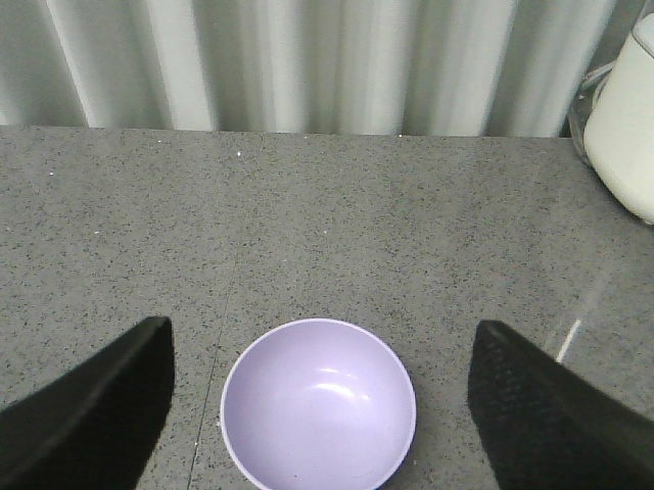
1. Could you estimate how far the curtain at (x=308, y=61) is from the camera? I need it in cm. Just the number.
64.0
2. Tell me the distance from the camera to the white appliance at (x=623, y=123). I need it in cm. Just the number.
54.3
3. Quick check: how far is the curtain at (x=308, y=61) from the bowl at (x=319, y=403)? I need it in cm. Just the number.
42.4
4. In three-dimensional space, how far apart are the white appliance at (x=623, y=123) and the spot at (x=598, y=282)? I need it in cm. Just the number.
17.5
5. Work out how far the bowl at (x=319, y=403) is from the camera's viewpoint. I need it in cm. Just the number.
39.7
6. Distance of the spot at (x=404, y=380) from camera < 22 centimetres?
no
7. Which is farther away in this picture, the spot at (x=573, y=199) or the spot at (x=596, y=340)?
spot at (x=573, y=199)
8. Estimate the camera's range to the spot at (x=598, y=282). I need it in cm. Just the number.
51.0
